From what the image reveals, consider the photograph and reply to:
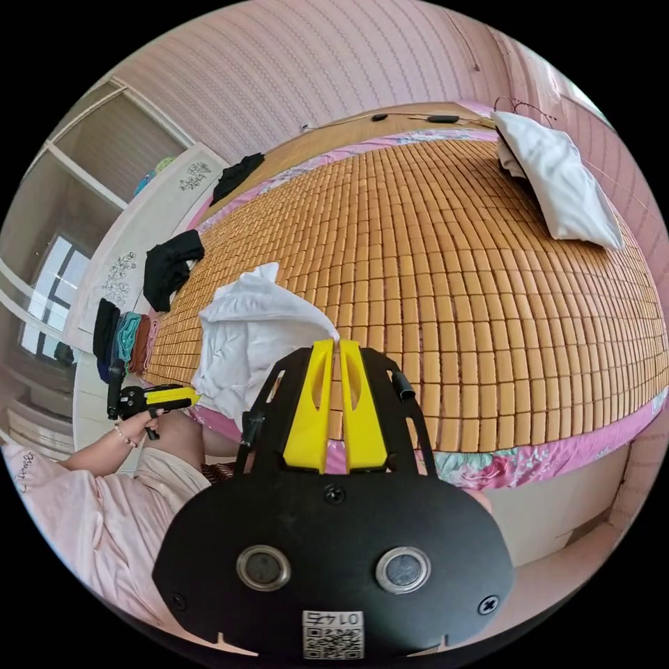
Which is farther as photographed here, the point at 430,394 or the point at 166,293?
the point at 166,293

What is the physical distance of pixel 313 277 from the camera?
352 millimetres

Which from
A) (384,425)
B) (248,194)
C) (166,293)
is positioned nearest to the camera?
(384,425)

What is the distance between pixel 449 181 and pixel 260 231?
0.543 metres

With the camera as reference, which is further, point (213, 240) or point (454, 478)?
point (213, 240)

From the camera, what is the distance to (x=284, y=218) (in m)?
0.495

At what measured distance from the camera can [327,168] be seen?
537 mm

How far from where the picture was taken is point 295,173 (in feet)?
2.090

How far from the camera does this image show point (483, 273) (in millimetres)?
225

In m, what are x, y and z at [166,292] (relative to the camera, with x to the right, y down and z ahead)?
(-0.734, -0.207, 0.642)

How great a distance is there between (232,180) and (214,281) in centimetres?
114.4

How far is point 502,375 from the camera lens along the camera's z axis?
18.2 centimetres

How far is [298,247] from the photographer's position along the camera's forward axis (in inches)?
16.24

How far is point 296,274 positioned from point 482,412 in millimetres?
385

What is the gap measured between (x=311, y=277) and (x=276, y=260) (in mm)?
138

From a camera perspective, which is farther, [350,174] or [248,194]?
[248,194]

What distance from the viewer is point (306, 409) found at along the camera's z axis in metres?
0.074

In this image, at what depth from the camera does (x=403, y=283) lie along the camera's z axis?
0.898 ft

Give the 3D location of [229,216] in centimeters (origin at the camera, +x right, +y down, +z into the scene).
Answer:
(-51.5, -60.3, 75.6)

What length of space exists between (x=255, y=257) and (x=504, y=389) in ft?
1.942

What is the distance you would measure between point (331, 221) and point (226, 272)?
357 mm

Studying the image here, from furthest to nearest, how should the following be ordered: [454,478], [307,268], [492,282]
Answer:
1. [307,268]
2. [492,282]
3. [454,478]

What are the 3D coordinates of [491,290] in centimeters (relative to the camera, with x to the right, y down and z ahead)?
(21.8, -6.9, 21.4)
